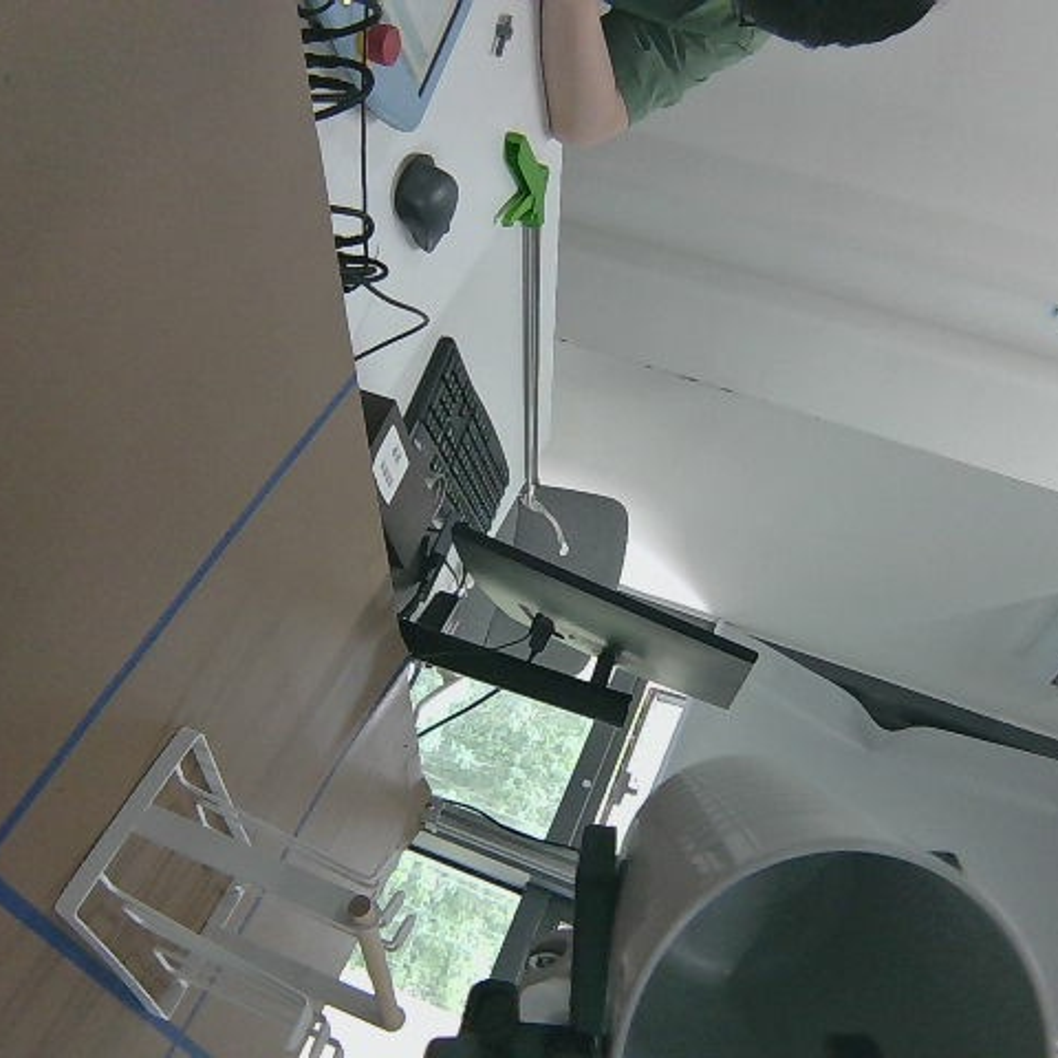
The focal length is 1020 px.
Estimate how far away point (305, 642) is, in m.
0.83
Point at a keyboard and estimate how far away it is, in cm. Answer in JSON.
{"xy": [444, 417], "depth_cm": 120.7}
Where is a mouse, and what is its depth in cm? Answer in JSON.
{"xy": [426, 188], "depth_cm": 94.7}
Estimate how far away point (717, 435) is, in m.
2.45
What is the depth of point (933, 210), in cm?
257.3
